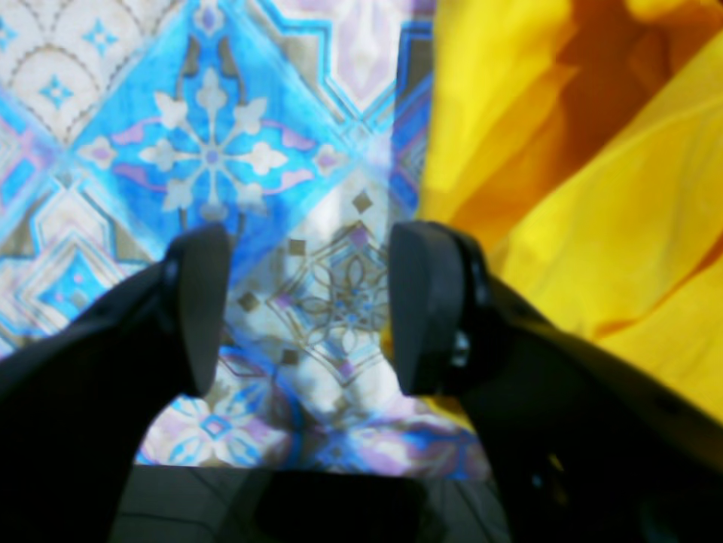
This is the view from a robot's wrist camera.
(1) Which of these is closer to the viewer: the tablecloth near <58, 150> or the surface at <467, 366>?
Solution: That would be the surface at <467, 366>.
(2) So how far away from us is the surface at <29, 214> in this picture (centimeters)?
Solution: The camera is 16.5 centimeters from the surface at <29, 214>.
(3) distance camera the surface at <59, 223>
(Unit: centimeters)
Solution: Looks like 16.6 centimeters.
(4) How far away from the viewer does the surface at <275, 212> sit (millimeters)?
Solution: The depth is 173 millimeters.
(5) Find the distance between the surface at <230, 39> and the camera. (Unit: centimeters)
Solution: Depth: 15.5 centimeters.
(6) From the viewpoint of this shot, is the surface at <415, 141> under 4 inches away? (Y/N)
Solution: N
